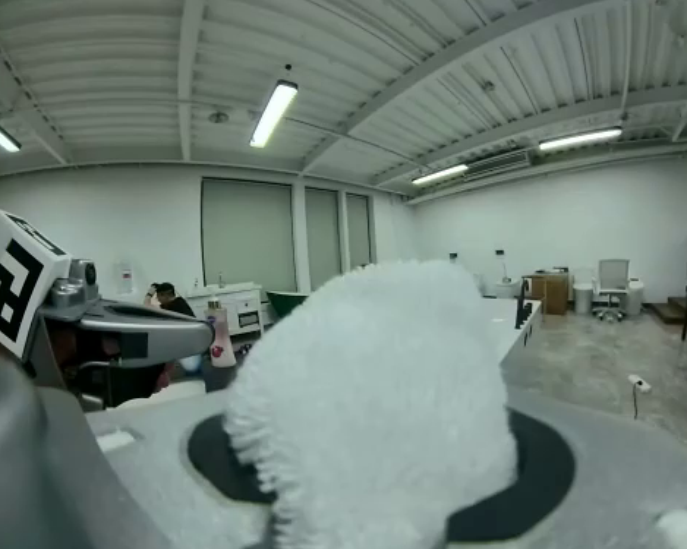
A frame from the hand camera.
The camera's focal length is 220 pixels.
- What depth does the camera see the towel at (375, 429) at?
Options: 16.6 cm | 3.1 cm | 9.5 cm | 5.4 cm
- 5.4 cm
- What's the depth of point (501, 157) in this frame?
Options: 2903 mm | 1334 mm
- 2903 mm
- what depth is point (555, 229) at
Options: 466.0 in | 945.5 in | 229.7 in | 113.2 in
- 113.2 in
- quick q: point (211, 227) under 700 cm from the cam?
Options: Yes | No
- Yes
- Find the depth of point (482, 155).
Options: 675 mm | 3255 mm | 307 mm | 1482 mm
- 3255 mm
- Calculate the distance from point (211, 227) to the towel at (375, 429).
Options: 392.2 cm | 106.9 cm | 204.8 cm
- 392.2 cm
